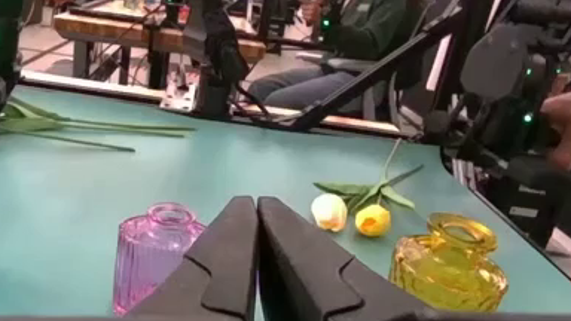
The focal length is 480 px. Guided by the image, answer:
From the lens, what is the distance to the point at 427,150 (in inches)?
32.80

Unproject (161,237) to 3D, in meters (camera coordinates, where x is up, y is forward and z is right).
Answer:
(-0.051, 0.316, -0.083)

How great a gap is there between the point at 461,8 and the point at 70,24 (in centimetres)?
136.4

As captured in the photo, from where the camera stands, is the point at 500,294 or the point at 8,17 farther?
the point at 8,17

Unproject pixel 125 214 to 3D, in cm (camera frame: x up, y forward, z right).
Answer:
(-5.4, 46.3, -15.9)

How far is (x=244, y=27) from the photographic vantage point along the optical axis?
1.984m

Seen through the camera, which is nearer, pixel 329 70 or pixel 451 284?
pixel 451 284

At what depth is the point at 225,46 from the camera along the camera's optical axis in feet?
2.294

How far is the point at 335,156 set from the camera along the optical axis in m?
0.732

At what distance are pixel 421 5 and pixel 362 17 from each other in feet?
0.953

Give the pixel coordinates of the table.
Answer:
[250,186]

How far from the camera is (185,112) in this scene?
0.764 metres

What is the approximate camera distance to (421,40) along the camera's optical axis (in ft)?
2.498

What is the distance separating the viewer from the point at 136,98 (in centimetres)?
78.5

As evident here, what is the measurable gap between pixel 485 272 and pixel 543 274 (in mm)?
232

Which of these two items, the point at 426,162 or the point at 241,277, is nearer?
the point at 241,277

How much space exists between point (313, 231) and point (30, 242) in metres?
0.380

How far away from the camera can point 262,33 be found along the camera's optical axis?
1868mm
